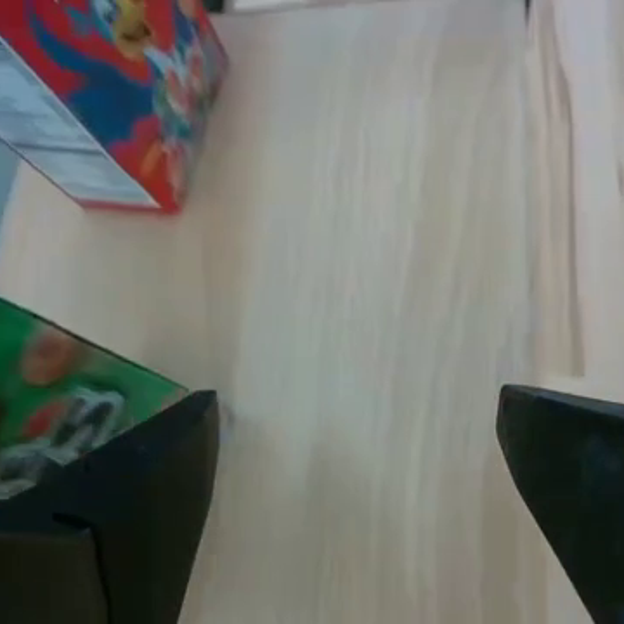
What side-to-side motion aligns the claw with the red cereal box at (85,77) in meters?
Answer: 0.071m to the left
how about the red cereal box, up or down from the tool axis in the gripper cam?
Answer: up
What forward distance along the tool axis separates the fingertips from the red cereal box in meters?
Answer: 0.071m
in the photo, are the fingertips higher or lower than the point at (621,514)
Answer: higher
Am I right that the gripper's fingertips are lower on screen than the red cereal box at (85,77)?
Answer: yes
